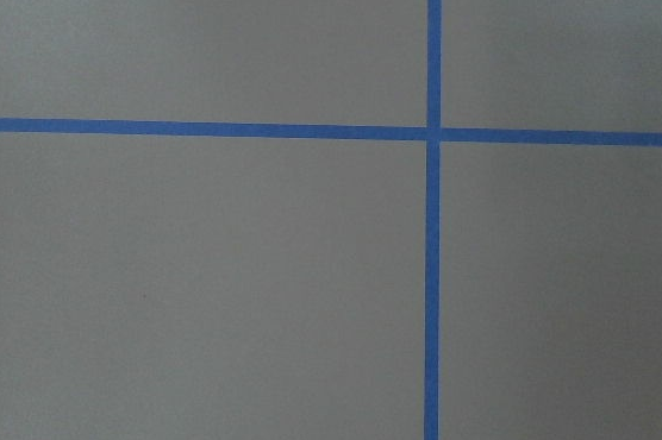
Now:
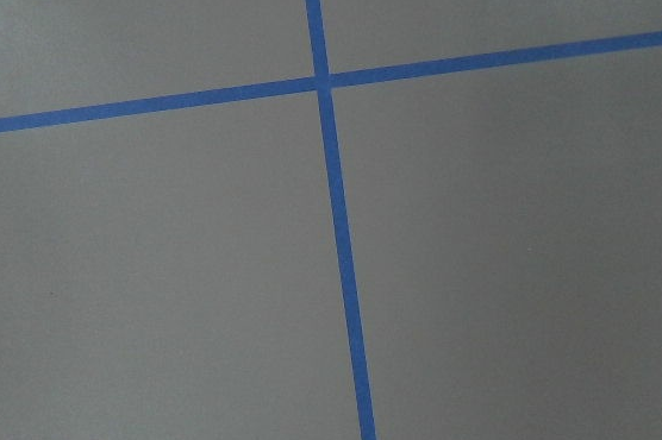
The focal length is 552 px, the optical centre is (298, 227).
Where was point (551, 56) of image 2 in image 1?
[649, 144]
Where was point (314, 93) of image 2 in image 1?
[424, 143]
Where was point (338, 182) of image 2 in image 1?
[434, 230]
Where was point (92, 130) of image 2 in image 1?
[207, 144]
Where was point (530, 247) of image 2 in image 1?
[605, 320]
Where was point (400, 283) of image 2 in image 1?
[479, 336]
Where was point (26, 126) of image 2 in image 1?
[145, 130]
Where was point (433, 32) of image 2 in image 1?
[544, 104]
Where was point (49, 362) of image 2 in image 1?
[130, 359]
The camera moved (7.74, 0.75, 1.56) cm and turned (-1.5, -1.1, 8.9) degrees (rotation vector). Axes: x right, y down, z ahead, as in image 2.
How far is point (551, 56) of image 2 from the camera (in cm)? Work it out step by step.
In image 1: (649, 144)
Lens distortion: small
Without the rotation = (649, 144) rotated by (1.5, 1.1, -8.9) degrees = (647, 73)
Shift in x = 647 - 551 = 96 px
Pixels from centre = 647 - 298 = 349 px
Depth = (focal length * move right - pixels from centre * move ahead) / shift = (552 * 7.74 - 349 * 1.56) / 96 = (4272.48 - 544.44) / 96 = 3728.04 / 96 = 38.8 cm
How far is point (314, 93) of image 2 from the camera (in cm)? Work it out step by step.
In image 1: (424, 143)
Lens distortion: small
Without the rotation = (424, 143) rotated by (1.5, 1.1, -8.9) degrees = (420, 108)
Shift in x = 420 - 314 = 106 px
Pixels from centre = 420 - 298 = 122 px
Depth = (focal length * move right - pixels from centre * move ahead) / shift = (552 * 7.74 - 122 * 1.56) / 106 = (4272.48 - 190.32) / 106 = 4082.16 / 106 = 38.5 cm
